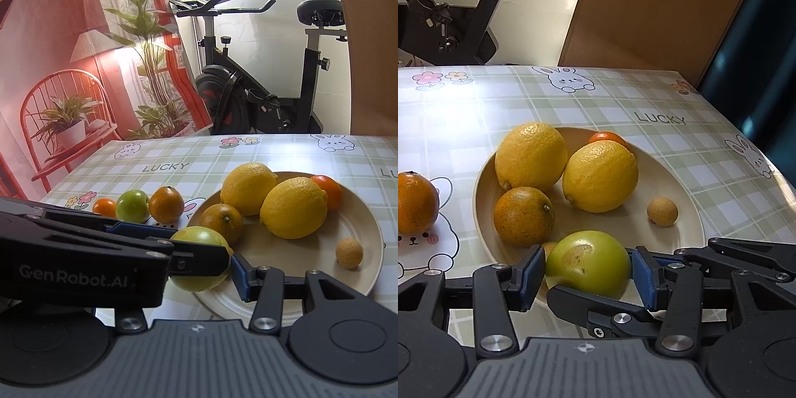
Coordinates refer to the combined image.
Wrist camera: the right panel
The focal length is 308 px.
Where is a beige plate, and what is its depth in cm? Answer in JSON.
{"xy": [634, 227], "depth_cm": 26.6}
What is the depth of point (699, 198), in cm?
32.8
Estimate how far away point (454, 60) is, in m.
0.93
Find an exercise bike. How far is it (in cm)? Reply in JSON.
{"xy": [429, 17], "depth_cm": 65.7}
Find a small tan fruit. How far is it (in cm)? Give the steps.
Location: (662, 211)
Edges: (647, 204), (677, 219)
Apparent size = √((677 - 647)² + (219 - 204)²) = 34 px
Real size ≈ 3.0 cm
Depth = focal length × real size / apparent size = 308 × 3.0 / 34 = 27.2 cm
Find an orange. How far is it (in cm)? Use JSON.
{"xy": [411, 202], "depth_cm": 17.9}
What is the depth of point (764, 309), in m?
0.08
